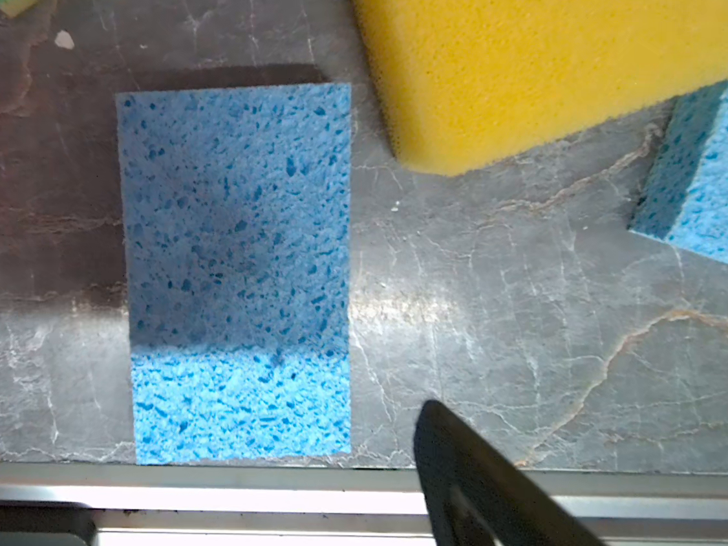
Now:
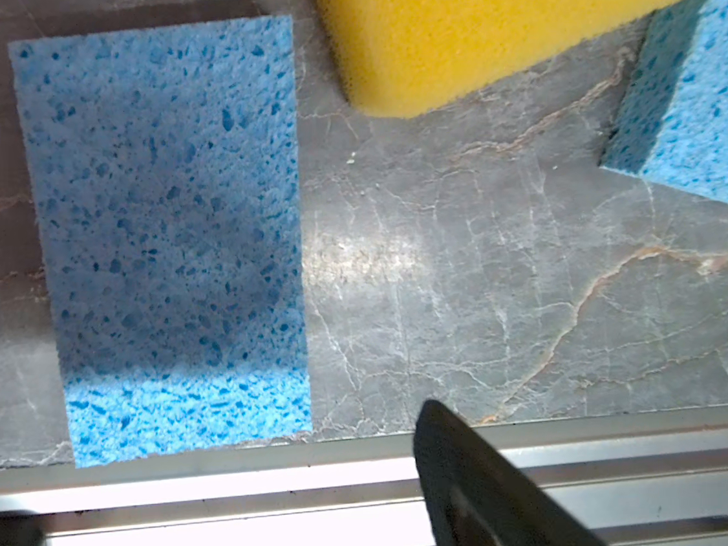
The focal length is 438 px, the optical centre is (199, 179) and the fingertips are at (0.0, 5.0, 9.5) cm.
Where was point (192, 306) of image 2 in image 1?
[249, 327]
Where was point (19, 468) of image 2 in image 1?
[80, 462]
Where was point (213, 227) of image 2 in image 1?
[272, 258]
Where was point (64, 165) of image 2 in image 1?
[151, 196]
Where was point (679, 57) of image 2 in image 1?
[702, 137]
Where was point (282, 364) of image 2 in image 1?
[326, 387]
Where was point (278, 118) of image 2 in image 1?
[334, 168]
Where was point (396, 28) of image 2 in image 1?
[441, 99]
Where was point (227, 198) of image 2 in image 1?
[286, 234]
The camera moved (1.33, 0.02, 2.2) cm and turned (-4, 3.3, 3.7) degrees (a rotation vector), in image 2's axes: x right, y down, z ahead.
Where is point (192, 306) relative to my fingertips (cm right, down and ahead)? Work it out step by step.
Match in image 1: (249, 327)
Lens distortion: small
Corrected for the turn = (249, 327) rotated by (4, -3.3, -3.7) degrees = (231, 290)
Shift in x = 231 - 192 = 39 px
Pixels from centre = 231 - 199 = 32 px
Depth = (focal length · move right - pixels from centre · move ahead) / shift = (438 · 1.33 - 32 · 2.2) / 39 = (582.54 - 70.4) / 39 = 512.14 / 39 = 13.1 cm
Right of the camera ≈ -0.2 cm
Down from the camera ≈ 3.6 cm
Offset = (right, down, depth) - fingertips = (-0.2, 3.6, 13.1) - (0.0, 5.0, 9.5) = (-0.2, -1.4, 3.6) cm
Between the fingers? no
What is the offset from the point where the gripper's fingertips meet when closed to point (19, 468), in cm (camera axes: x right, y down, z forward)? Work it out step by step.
Match in image 1: (80, 462)
Lens distortion: small
Corrected for the turn = (80, 462) rotated by (4, -3.3, -3.7) degrees = (75, 432)
Shift in x = 75 - 19 = 56 px
Pixels from centre = 75 - 199 = -124 px
Depth = (focal length · move right - pixels from centre · move ahead) / shift = (438 · 1.33 - (-124) · 2.2) / 56 = (582.54 - (-272.8)) / 56 = 855.34 / 56 = 15.3 cm
Right of the camera ≈ -6.3 cm
Down from the camera ≈ 9.5 cm
Offset = (right, down, depth) - fingertips = (-6.3, 9.5, 15.3) - (0.0, 5.0, 9.5) = (-6.3, 4.5, 5.8) cm
Between the fingers? no
